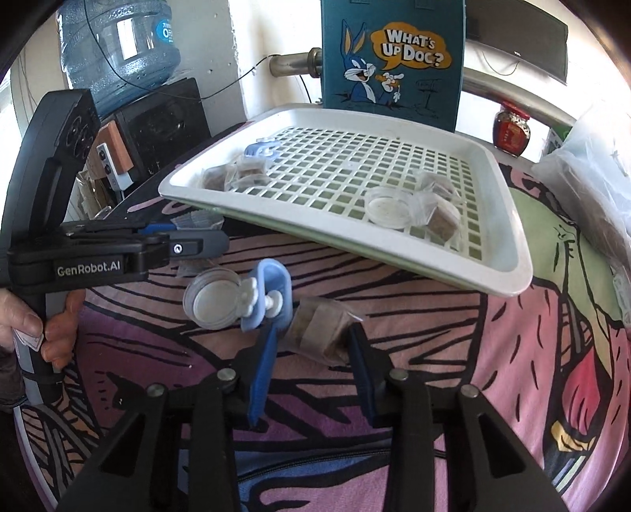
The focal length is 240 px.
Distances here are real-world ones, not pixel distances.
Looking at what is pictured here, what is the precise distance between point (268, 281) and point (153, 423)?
0.323ft

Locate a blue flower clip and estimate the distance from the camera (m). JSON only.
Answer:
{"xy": [271, 294], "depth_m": 0.131}

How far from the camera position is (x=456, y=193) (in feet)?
0.544

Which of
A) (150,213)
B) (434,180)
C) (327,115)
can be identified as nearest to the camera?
(434,180)

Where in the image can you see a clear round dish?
(213,300)

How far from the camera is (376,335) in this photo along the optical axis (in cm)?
12.8

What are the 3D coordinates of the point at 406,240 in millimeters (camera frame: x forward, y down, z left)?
(121, -13, -50)

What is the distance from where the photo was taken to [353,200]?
0.621 feet

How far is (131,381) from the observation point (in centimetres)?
11.0

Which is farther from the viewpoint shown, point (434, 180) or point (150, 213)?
point (150, 213)

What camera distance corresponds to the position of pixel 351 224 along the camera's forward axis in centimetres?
13.1

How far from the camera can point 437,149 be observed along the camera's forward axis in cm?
26.1

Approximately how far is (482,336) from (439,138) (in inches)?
10.24

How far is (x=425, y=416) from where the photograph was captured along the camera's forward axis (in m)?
0.054

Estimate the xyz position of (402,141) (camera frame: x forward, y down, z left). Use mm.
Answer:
(278, -167, -120)

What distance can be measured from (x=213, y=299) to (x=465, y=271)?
150mm

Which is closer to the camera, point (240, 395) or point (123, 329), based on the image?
point (240, 395)

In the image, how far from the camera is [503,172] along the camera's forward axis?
244 mm

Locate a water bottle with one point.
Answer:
[118,44]

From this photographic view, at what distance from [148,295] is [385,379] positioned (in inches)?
6.74
